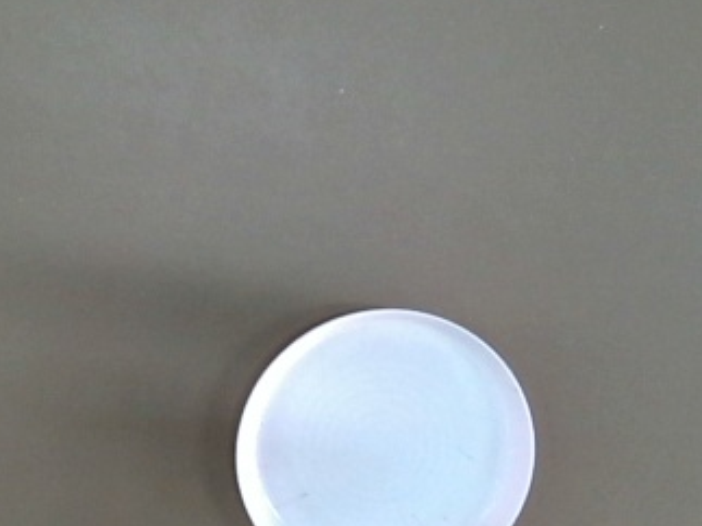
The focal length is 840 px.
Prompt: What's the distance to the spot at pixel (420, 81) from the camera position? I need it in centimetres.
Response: 52.1 centimetres

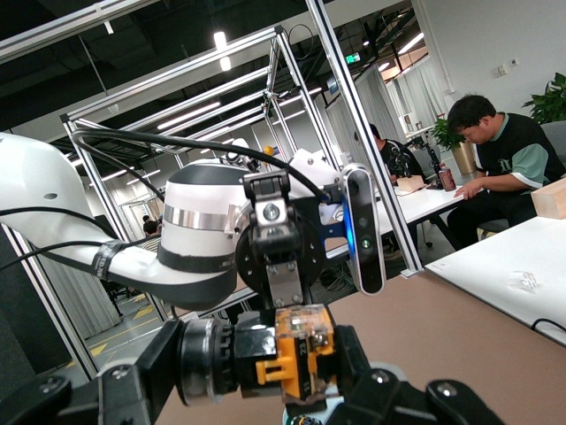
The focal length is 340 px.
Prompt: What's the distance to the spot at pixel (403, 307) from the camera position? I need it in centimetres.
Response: 100.6 centimetres

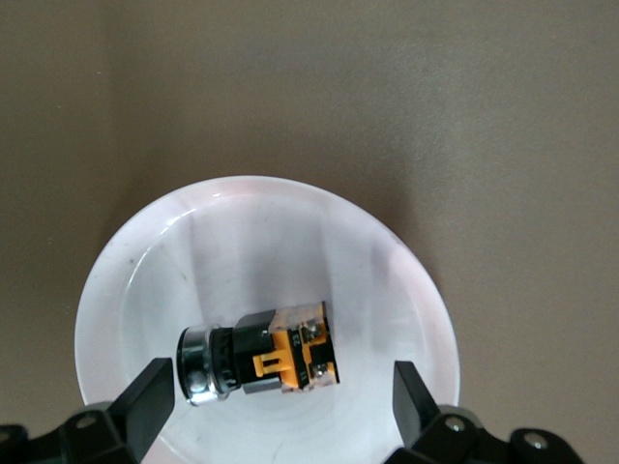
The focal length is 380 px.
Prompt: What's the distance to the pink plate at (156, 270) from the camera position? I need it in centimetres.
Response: 18.8 centimetres

